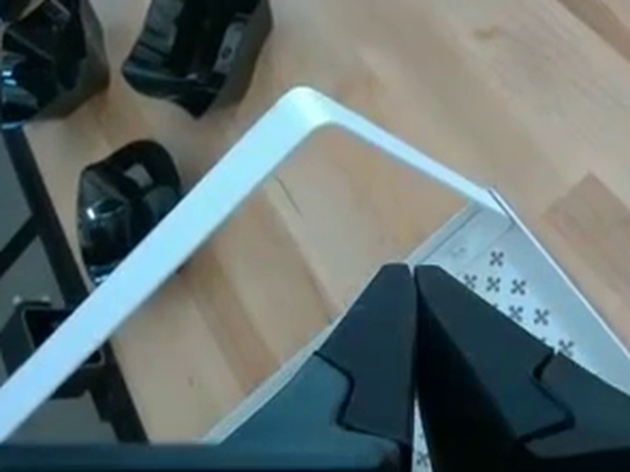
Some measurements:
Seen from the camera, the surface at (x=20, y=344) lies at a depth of 40 cm.
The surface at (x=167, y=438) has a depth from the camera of 40 cm.
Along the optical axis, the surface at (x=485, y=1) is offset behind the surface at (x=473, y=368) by 26 cm.
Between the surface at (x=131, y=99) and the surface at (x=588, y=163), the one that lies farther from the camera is the surface at (x=131, y=99).
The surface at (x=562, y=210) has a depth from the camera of 29 cm.
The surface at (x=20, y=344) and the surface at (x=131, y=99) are 17 cm apart.
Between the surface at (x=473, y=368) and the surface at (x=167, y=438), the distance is 35 cm.
